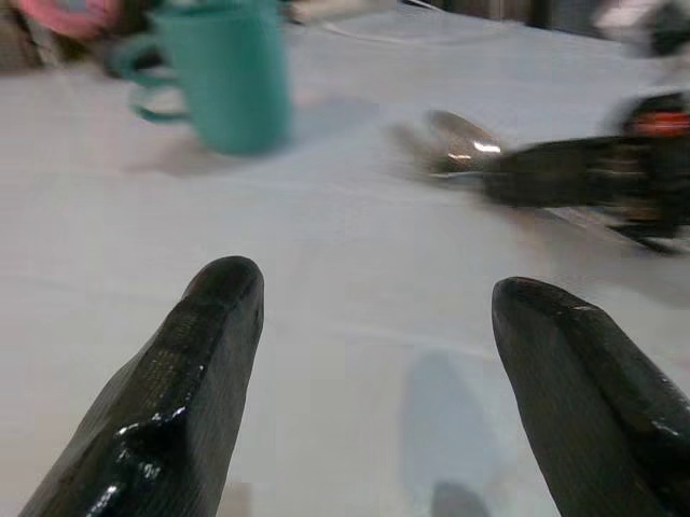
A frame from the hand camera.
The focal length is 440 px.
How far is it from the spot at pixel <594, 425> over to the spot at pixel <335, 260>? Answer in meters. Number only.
0.161

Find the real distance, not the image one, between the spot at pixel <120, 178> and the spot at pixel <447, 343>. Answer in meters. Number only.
0.252

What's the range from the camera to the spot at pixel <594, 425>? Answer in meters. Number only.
0.063

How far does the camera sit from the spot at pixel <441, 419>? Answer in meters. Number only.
0.148

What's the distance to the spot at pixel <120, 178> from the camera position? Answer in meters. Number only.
0.303

